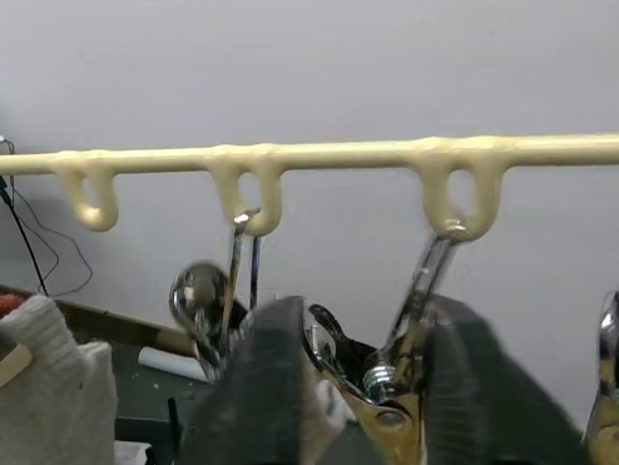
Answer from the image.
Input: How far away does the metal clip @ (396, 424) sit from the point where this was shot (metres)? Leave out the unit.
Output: 0.095
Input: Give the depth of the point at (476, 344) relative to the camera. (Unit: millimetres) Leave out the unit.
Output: 78
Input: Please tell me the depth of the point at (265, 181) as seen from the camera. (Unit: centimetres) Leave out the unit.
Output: 10.9
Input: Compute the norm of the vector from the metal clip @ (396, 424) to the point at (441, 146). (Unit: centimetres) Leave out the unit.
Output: 5.4
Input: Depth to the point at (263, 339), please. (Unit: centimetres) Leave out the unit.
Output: 7.8
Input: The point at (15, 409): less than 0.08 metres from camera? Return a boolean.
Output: False
